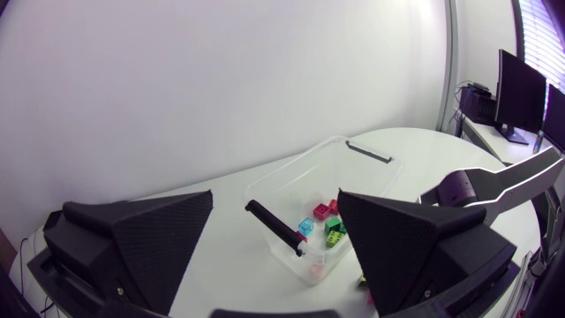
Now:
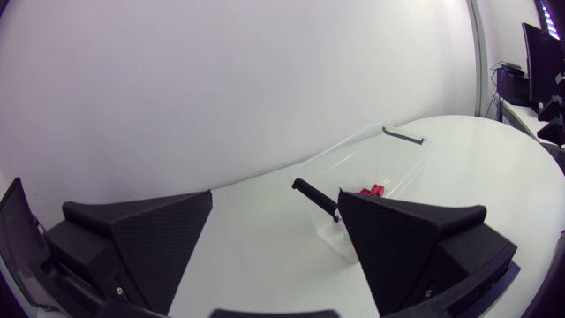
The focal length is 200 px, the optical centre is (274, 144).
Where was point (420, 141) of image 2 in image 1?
[388, 160]
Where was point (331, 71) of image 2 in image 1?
[293, 74]
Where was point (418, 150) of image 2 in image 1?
[384, 169]
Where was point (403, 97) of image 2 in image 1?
[364, 107]
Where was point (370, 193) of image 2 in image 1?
[327, 208]
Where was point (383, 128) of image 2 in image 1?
[347, 142]
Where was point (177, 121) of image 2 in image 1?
[122, 118]
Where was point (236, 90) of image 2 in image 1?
[187, 87]
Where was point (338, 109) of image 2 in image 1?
[295, 116]
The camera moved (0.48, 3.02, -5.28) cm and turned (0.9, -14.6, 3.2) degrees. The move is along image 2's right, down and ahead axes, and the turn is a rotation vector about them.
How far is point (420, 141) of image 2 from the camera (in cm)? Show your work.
Match in image 1: (388, 160)
Lens distortion: too large to triangulate
Depth by eye ≈ 35.9 cm
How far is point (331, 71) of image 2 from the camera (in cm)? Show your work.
Match in image 1: (293, 74)
Lens distortion: too large to triangulate
Depth by eye ≈ 64.6 cm
